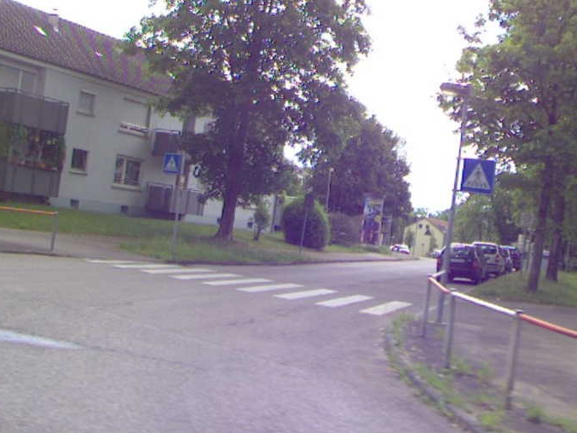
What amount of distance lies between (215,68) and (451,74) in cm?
1668

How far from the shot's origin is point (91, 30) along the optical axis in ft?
151

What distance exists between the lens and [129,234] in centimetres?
3229

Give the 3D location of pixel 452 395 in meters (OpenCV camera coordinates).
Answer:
(1.56, 1.63, 7.86)

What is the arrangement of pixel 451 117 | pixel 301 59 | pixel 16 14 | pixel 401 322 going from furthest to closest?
pixel 16 14 → pixel 301 59 → pixel 451 117 → pixel 401 322

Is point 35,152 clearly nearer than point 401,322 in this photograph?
No

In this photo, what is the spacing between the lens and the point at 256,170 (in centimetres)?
3644

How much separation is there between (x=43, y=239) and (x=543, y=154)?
14.5 metres

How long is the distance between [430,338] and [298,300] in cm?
531

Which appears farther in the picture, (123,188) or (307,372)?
(123,188)

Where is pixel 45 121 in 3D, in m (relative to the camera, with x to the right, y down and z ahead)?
(-9.98, -3.77, 35.75)

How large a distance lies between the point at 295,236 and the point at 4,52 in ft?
56.5

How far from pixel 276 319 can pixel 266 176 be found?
22.8 meters

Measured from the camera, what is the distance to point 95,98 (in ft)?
130

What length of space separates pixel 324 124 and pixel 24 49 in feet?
42.3

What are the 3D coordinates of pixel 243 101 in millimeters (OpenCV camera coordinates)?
(-1719, -4275, 33056)

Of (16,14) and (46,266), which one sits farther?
(16,14)

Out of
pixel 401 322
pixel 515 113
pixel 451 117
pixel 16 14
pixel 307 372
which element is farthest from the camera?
pixel 16 14

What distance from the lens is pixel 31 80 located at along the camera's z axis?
37333mm

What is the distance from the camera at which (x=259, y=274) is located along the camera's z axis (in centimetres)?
2454

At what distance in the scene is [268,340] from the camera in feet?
36.5

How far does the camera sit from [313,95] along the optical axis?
34925 mm

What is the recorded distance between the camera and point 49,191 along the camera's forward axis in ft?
119
